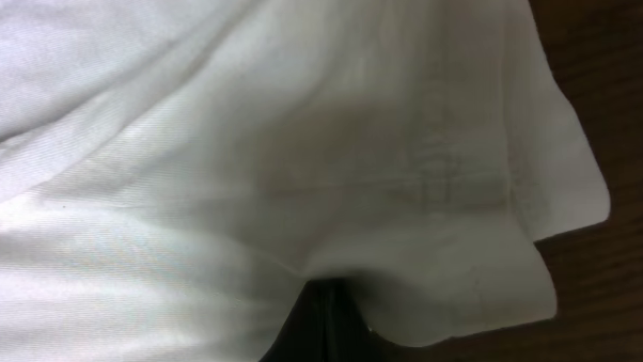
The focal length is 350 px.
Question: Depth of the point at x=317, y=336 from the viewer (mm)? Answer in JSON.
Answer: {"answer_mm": 64}

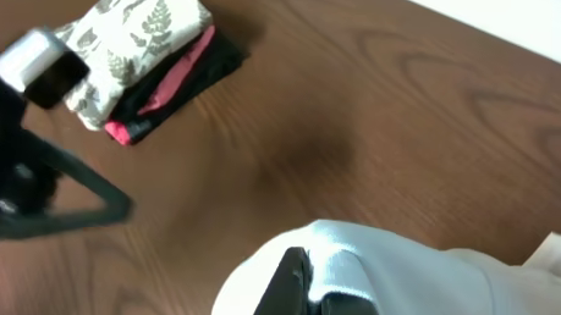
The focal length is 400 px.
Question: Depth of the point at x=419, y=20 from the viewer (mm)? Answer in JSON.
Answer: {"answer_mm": 558}

